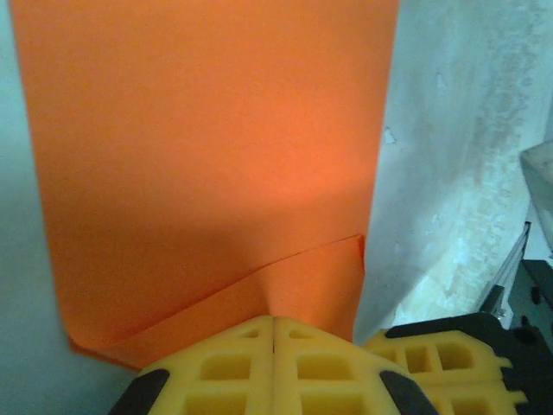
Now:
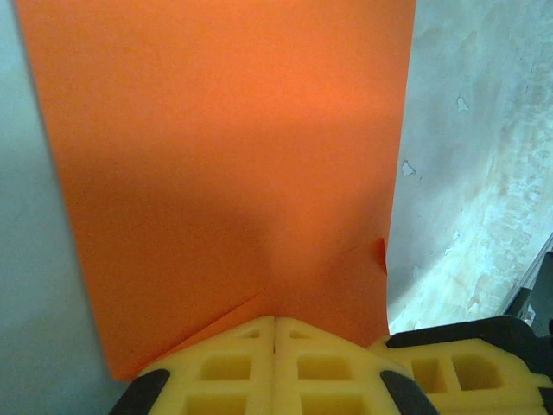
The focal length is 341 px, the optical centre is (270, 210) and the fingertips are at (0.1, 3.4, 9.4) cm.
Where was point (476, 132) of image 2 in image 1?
[453, 113]
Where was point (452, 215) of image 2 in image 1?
[431, 194]
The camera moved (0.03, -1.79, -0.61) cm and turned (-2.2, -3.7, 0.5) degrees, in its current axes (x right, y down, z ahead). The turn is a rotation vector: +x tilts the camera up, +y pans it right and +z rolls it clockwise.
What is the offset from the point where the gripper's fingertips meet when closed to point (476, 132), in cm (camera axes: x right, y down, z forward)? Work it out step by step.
In image 1: (453, 113)
Lens distortion: small
With the camera's turn undone = (453, 113) rotated by (2.2, 3.7, -0.5) degrees = (484, 93)
Parallax in y = 93 - 132 = -39 px
Pixels from centre = 93 - 210 = -117 px
Depth = (focal length * move down - pixels from centre * move ahead) / parallax = (341 * (-1.79) - (-117) * (-0.61)) / (-39) = (-610.39 - 71.37) / (-39) = -681.76 / (-39) = 17.5 cm
Right of the camera = (x - centre x) * depth / focal length = (476 - 270) * 17.5 / 341 = 10.6 cm
Down from the camera = (y - centre y) * depth / focal length = (132 - 210) * 17.5 / 341 = -4.0 cm
Offset = (right, down, depth) - fingertips = (10.6, -4.0, 17.5) - (0.1, 3.4, 9.4) = (10.5, -7.4, 8.1) cm
Between the fingers? no
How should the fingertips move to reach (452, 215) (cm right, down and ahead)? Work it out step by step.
In image 1: (431, 194)
Lens distortion: small
With the camera's turn undone = (431, 194) rotated by (2.2, 3.7, -0.5) degrees = (459, 179)
Parallax in y = 179 - 215 = -36 px
Pixels from centre = 179 - 210 = -31 px
Depth = (focal length * move down - pixels from centre * move ahead) / parallax = (341 * (-1.79) - (-31) * (-0.61)) / (-36) = (-610.39 - 18.91) / (-36) = -629.3 / (-36) = 17.5 cm
Right of the camera = (x - centre x) * depth / focal length = (452 - 270) * 17.5 / 341 = 9.3 cm
Down from the camera = (y - centre y) * depth / focal length = (215 - 210) * 17.5 / 341 = 0.3 cm
Offset = (right, down, depth) - fingertips = (9.3, 0.3, 17.5) - (0.1, 3.4, 9.4) = (9.2, -3.1, 8.1) cm
Between the fingers? no
